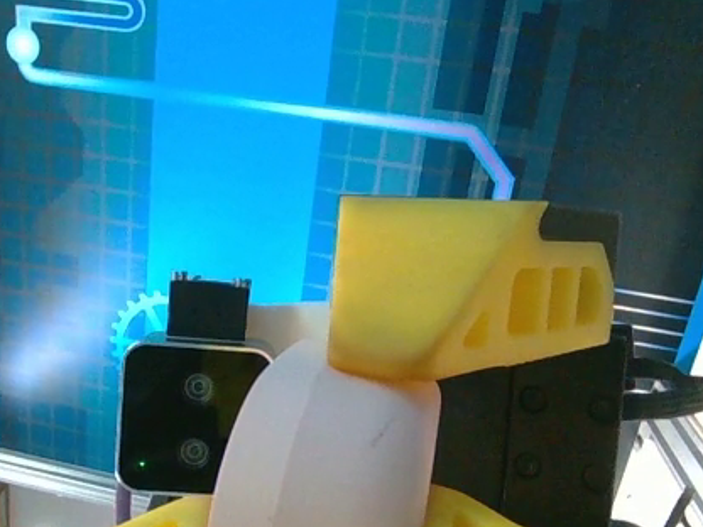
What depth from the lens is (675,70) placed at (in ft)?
2.159

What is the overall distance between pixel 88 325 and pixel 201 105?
1.039 feet

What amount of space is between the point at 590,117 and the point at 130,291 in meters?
0.547

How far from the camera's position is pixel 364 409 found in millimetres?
80

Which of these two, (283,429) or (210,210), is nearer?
(283,429)

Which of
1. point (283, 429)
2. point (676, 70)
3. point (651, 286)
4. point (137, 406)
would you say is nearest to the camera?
point (283, 429)

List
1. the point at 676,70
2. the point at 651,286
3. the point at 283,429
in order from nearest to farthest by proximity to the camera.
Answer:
1. the point at 283,429
2. the point at 676,70
3. the point at 651,286

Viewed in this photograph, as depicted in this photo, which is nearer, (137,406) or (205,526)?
(205,526)

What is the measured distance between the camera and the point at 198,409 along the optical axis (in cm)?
17.2

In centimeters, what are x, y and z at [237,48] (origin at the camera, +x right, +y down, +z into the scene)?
(-12.1, -22.6, 69.6)

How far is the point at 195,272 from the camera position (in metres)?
0.772

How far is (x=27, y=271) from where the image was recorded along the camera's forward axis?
2.633ft

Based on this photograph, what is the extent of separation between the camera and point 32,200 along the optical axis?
77.4 cm

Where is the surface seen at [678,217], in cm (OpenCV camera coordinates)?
(32.9, -4.6, 69.4)

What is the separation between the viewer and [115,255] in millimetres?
780

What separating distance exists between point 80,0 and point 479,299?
0.745 m

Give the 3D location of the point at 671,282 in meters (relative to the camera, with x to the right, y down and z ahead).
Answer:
(0.332, 0.021, 0.712)

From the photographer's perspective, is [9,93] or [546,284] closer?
[546,284]

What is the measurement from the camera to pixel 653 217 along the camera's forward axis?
0.697 meters

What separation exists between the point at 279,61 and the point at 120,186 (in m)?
0.235

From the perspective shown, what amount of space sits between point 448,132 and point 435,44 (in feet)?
0.287

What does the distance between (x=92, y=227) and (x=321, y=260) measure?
0.921 feet

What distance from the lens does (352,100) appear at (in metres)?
0.698
